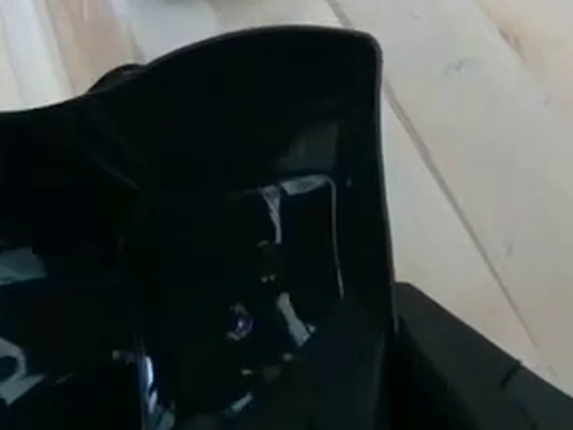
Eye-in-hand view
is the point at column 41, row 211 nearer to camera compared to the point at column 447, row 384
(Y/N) N
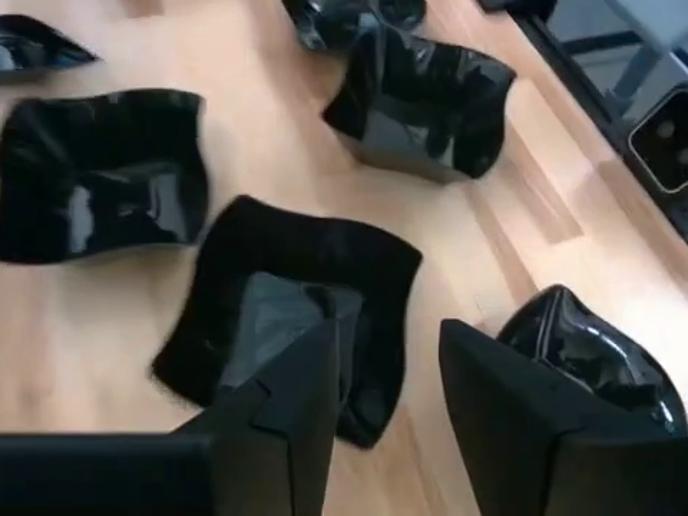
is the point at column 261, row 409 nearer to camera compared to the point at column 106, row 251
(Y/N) Y
